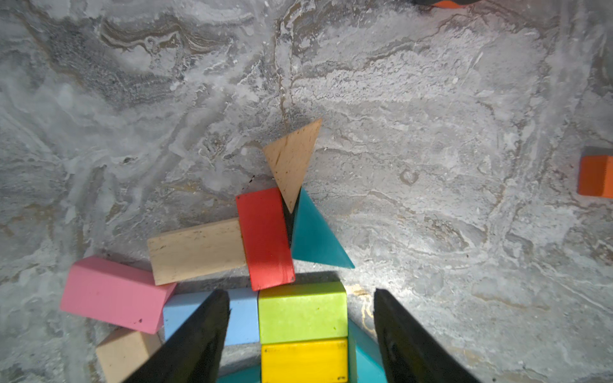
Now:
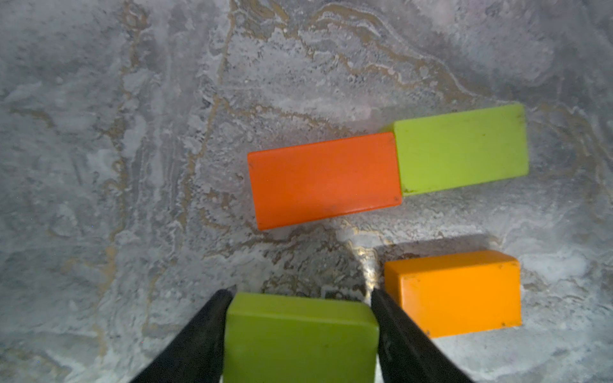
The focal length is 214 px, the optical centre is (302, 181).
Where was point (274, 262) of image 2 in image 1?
[579, 219]
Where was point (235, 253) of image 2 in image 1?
[561, 208]
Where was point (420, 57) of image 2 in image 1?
out of view
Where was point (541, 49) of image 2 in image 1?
out of view
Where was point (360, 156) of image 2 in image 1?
out of view
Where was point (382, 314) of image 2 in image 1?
on the gripper
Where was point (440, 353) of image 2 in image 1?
on the gripper
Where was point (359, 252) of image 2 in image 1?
out of view
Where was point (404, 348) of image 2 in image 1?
on the gripper
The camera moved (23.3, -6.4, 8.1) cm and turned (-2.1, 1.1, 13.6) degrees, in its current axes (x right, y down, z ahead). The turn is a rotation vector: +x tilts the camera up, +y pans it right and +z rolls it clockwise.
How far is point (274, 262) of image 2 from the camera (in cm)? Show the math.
In image 1: (579, 219)
Lens distortion: small
With the camera's turn undone = (579, 219) rotated by (2.1, -1.1, -13.6) degrees = (568, 146)
Shift in x = 568 - 274 = 294 px
Pixels from centre = 568 - 302 = 266 px
Depth = (focal length × move right - pixels from centre × move ahead) / shift = (214 × 23.3 - 266 × 8.1) / 294 = (4986.2 - 2154.6) / 294 = 2831.6 / 294 = 9.6 cm
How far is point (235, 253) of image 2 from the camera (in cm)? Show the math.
In image 1: (561, 208)
Lens distortion: small
With the camera's turn undone = (561, 208) rotated by (2.1, -1.1, -13.6) degrees = (550, 140)
Shift in x = 550 - 235 = 315 px
Pixels from centre = 550 - 302 = 248 px
Depth = (focal length × move right - pixels from centre × move ahead) / shift = (214 × 23.3 - 248 × 8.1) / 315 = (4986.2 - 2008.8) / 315 = 2977.4 / 315 = 9.5 cm
